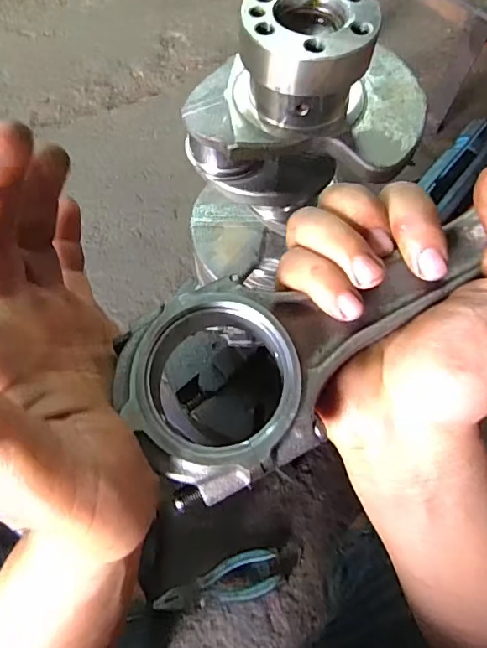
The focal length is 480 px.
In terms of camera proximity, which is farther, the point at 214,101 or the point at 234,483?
the point at 214,101

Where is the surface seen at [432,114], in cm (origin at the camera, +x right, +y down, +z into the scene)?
(45.0, -50.4, 111.4)

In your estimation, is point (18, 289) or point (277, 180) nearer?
point (18, 289)

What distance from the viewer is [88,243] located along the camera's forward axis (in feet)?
3.315

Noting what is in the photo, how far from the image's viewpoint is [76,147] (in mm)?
1150

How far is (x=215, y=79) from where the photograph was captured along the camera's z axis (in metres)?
0.319

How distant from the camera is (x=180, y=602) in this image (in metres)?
0.775

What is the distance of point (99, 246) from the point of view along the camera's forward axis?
1019mm

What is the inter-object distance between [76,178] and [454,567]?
1.081 metres

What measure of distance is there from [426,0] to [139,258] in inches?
32.89

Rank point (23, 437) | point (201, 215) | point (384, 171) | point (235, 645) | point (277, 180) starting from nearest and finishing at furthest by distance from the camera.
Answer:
point (23, 437) < point (384, 171) < point (277, 180) < point (201, 215) < point (235, 645)

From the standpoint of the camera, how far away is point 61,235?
0.725 feet

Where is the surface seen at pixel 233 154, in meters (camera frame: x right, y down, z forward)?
(-0.006, -0.110, 0.298)

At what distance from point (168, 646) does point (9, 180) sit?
2.616ft

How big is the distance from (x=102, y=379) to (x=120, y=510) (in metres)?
0.056

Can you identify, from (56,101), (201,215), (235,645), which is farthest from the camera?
(56,101)

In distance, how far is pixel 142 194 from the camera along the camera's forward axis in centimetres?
110.5

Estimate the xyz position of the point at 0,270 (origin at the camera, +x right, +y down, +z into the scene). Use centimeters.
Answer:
(-9.2, -2.1, 17.5)

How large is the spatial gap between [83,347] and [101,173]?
103.6 centimetres

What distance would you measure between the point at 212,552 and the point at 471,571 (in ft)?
2.034

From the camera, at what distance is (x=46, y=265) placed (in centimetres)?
20.2

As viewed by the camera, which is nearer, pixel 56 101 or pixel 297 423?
pixel 297 423

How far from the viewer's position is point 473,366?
183 mm
